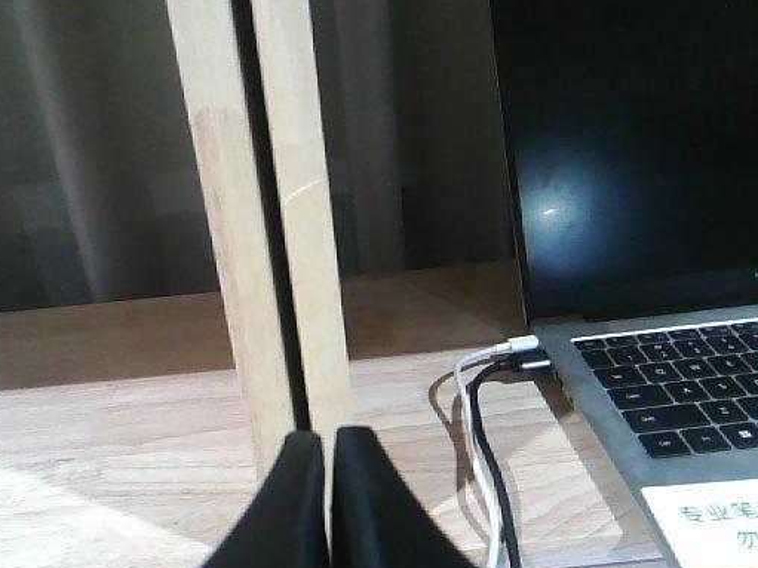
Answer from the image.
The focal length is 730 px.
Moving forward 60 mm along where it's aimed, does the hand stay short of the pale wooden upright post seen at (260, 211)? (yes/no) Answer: yes
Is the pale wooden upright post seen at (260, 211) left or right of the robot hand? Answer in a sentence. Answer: For alignment with the pale wooden upright post seen at (260, 211), the direction of travel is left.
